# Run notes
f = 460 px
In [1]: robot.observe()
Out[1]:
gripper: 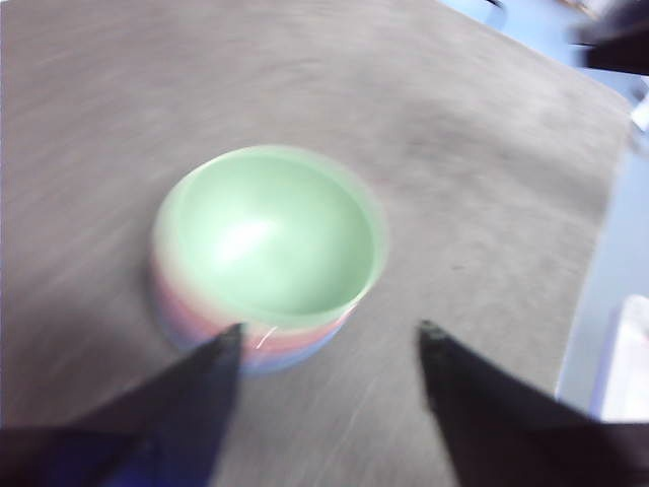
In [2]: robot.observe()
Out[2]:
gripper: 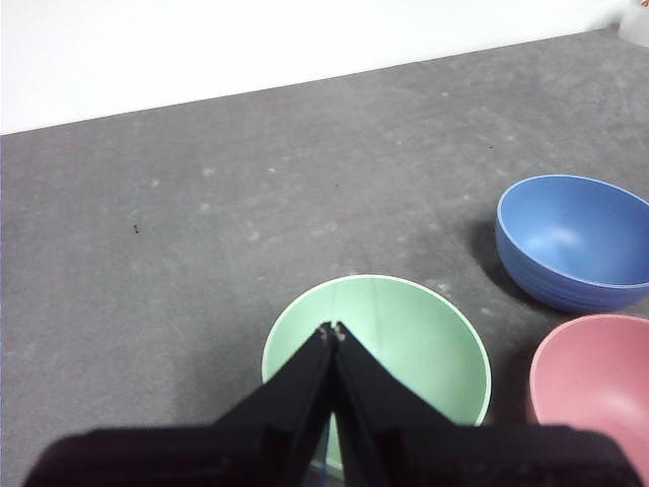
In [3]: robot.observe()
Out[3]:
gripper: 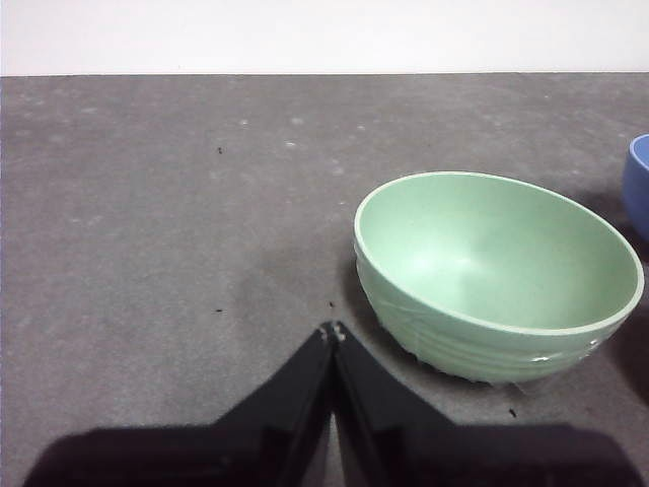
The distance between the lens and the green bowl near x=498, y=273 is 13 inches.
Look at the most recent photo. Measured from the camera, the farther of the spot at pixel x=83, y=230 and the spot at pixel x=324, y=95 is the spot at pixel x=324, y=95.
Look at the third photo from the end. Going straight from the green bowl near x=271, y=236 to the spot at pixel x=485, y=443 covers 10 inches.
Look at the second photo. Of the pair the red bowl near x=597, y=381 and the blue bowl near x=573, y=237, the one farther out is the blue bowl.
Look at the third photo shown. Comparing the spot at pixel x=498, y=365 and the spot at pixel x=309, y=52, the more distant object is the spot at pixel x=309, y=52.
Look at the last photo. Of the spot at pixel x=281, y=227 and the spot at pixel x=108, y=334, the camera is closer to the spot at pixel x=108, y=334.
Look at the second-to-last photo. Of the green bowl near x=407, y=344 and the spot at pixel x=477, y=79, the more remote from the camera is the spot at pixel x=477, y=79.
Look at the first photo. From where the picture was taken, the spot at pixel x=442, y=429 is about 5 inches away.
